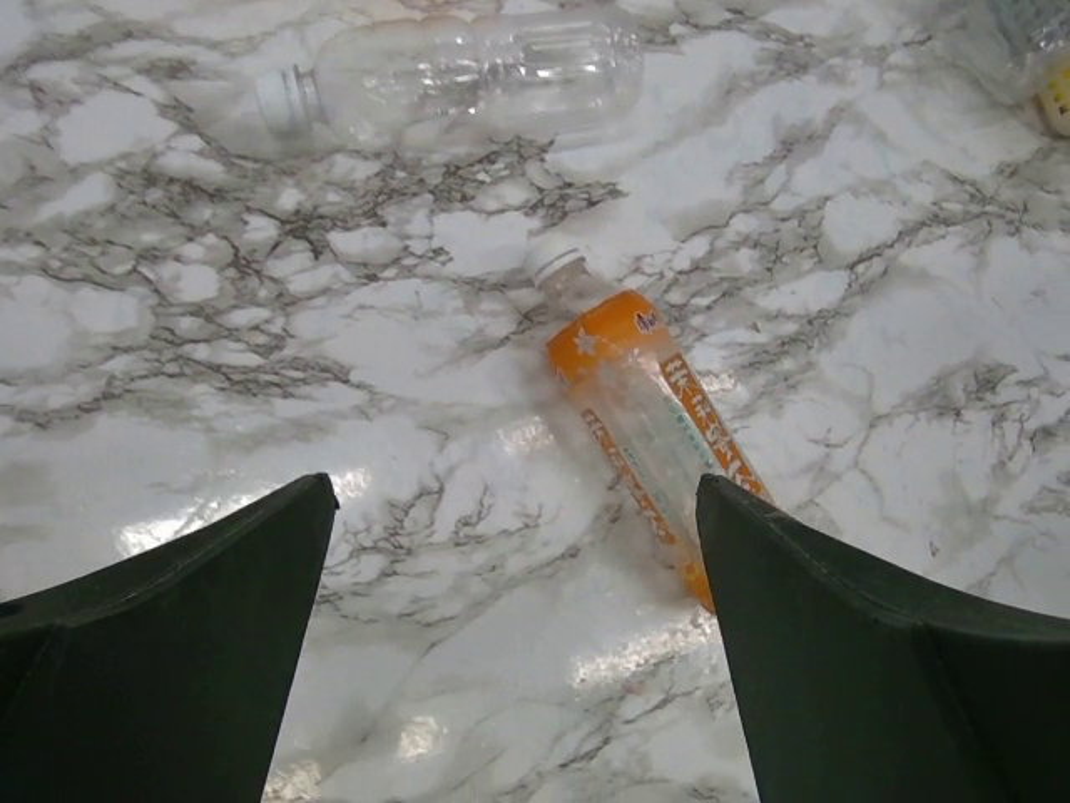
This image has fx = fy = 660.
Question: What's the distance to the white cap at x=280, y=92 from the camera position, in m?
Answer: 0.330 m

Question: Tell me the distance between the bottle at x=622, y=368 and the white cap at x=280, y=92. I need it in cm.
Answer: 22.3 cm

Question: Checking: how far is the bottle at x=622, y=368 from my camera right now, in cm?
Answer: 32.6 cm

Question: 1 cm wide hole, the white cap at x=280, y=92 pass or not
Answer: No

